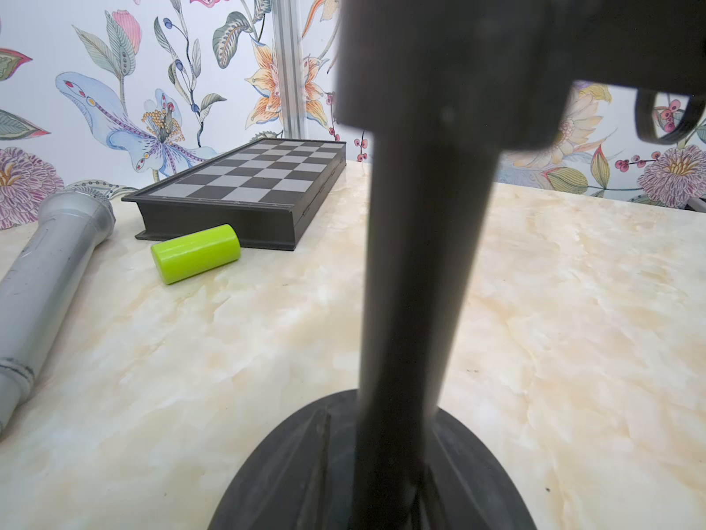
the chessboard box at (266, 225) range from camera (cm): 27
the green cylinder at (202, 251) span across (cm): 3
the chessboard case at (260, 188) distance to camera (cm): 31
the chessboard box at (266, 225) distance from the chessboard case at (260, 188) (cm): 6
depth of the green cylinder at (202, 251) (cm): 23
